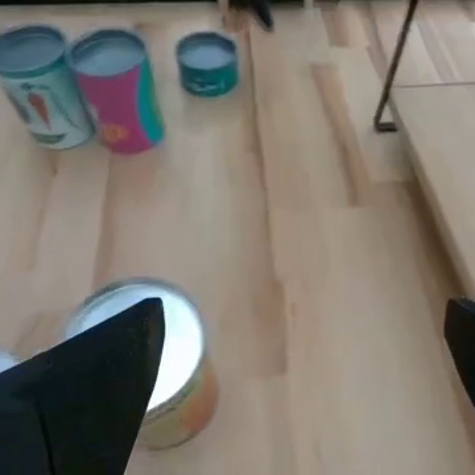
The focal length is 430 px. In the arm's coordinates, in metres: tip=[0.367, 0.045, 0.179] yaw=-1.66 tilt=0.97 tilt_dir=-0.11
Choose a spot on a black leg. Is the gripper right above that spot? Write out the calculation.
Black leg: at (381, 126)
Where the gripper would land: (280, 446)
Offset right in the image ≈ 0.103 m
Offset up in the image ≈ 0.287 m
Image right, in the arm's axes = (cos(yaw), sin(yaw)) = (cos(-1.66), sin(-1.66)) = (-0.089, -0.996)
Image up, in the arm's axes = (-sin(yaw), cos(yaw)) = (0.996, -0.089)
Move = offset right * image right + offset up * image up = 0.103 * (-0.089, -0.996) + 0.287 * (0.996, -0.089) = (0.277, -0.128) m
New position = tip + move = (0.367, 0.045) + (0.277, -0.128) = (0.644, -0.083) m
Distance to move = sqrt(0.277^2 + (-0.128)^2) = 0.305 m
Lined up (within 0.02 m)? 0.305 >= 0.02, so no
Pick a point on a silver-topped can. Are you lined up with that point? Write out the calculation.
Silver-topped can: at (182, 403)
Where the gripper would land: (280, 446)
Offset right in the image ≈ -0.050 m
Offset up in the image ≈ 0.005 m
Image right, in the arm's axes = (cos(yaw), sin(yaw)) = (cos(-1.66), sin(-1.66)) = (-0.089, -0.996)
Image up, in the arm's axes = (-sin(yaw), cos(yaw)) = (0.996, -0.089)
Move = offset right * image right + offset up * image up = -0.050 * (-0.089, -0.996) + 0.005 * (0.996, -0.089) = (0.009, 0.049) m
New position = tip + move = (0.367, 0.045) + (0.009, 0.049) = (0.376, 0.094) m
Distance to move = sqrt(0.009^2 + 0.049^2) = 0.050 m
Lined up (within 0.02 m)? 0.050 >= 0.02, so no
